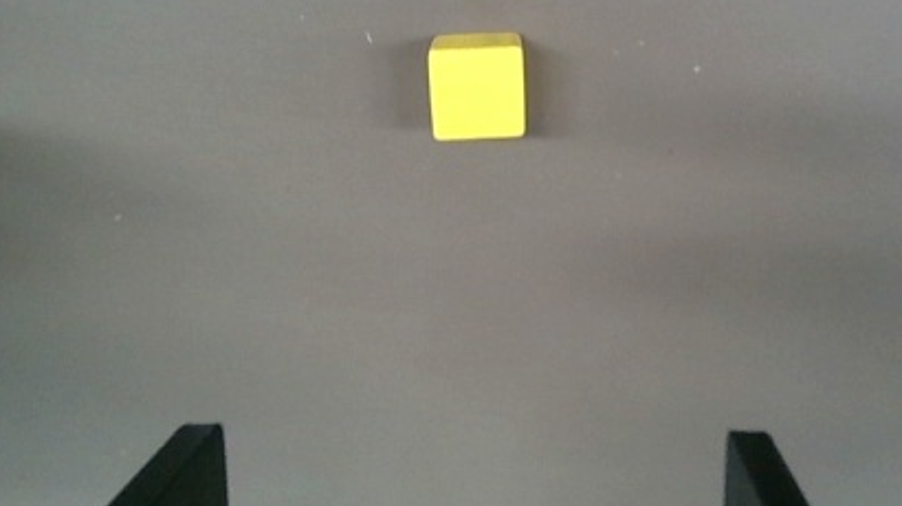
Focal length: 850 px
1. How far does the arm still need to advance before the fingertips are even with the yellow block @ (474, 67)?
0.293 m.
2. To line the hand up with the yellow block @ (474, 67), how far left or right, and how far up or down?
0.021 m left, then 0.066 m up.
